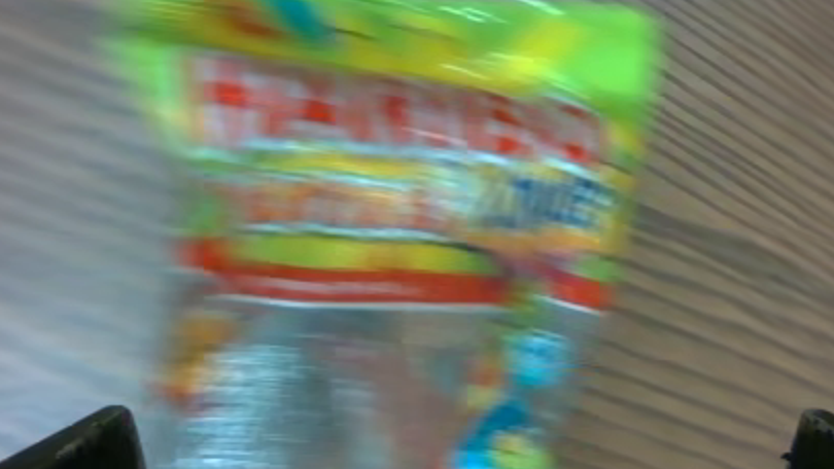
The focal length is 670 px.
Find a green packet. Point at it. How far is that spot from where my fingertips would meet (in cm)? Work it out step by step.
Where the fingertips would meet: pixel (460, 446), depth ≈ 9.5 cm
Green packet: pixel (400, 130), depth ≈ 19.6 cm
Forward = object depth - fingertip depth = 19.6 - 9.5 = 10.1 cm
Right of the fingertips ≈ -1.8 cm
Down from the fingertips ≈ -5.5 cm
Distance = √(forward² + right² + down²) = √(10.1² + (-1.8)² + (-5.5)²) = 11.6 cm
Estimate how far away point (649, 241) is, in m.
0.22
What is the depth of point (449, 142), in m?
0.20
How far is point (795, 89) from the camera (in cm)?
21.5
